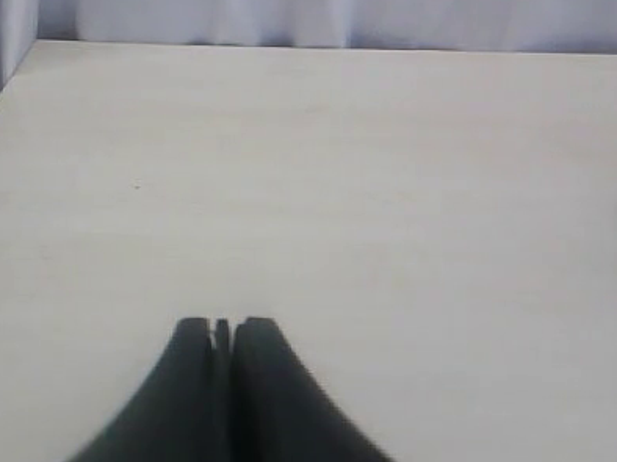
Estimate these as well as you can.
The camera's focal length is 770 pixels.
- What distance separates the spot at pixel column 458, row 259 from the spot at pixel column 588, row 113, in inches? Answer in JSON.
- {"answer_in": 8.4}
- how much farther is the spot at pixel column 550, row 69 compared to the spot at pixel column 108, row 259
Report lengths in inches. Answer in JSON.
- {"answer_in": 8.5}
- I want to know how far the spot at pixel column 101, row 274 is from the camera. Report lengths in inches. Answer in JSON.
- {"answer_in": 16.7}
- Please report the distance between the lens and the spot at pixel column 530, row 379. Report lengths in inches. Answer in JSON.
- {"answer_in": 14.5}
